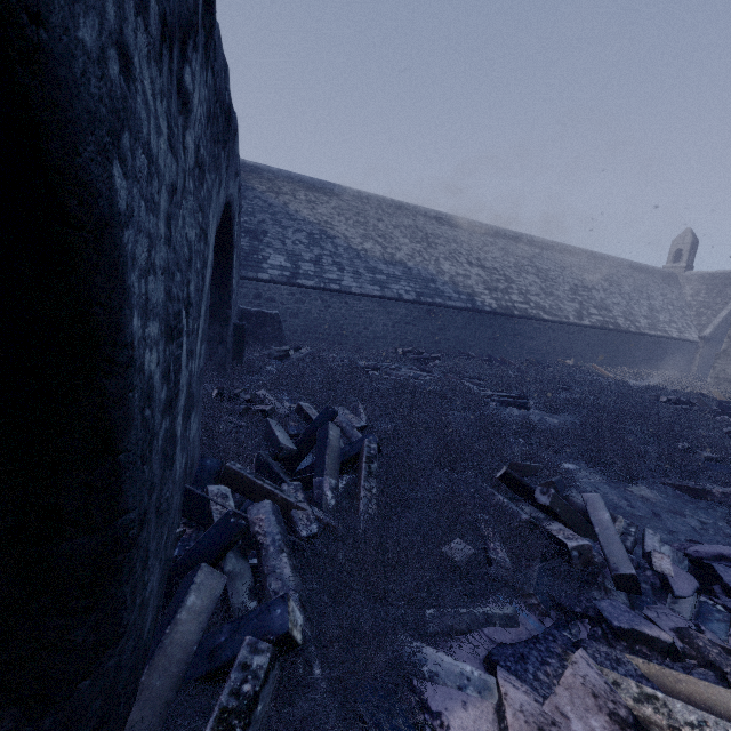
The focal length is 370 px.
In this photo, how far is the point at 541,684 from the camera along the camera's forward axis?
2.20 meters

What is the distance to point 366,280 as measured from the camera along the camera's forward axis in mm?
17219

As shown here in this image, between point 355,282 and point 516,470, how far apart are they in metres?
13.5

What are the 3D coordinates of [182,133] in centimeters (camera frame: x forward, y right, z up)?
(199, -100, 127)

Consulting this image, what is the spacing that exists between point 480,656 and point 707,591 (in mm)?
2707

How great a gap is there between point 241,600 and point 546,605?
2277mm

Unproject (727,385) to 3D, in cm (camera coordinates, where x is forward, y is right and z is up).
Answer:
(1986, 1964, -109)

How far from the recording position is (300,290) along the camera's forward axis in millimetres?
15758

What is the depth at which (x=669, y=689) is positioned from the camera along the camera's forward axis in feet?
7.43

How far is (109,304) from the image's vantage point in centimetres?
94

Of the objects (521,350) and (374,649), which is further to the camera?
(521,350)

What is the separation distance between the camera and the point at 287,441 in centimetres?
454

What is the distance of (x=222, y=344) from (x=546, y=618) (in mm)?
7565

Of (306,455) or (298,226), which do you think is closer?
(306,455)

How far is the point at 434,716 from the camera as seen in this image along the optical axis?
2.01 meters

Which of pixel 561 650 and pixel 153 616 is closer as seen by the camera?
pixel 153 616

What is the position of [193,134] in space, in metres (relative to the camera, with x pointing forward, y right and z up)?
(2.24, -1.05, 1.42)

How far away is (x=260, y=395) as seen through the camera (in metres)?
6.93

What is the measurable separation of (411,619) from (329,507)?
1296 mm

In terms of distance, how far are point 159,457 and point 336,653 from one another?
158 cm

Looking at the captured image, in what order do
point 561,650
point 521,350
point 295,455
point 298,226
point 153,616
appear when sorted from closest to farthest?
point 153,616, point 561,650, point 295,455, point 298,226, point 521,350

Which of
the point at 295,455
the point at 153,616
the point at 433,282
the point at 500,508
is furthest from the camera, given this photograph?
the point at 433,282

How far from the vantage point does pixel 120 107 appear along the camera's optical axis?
0.94 m
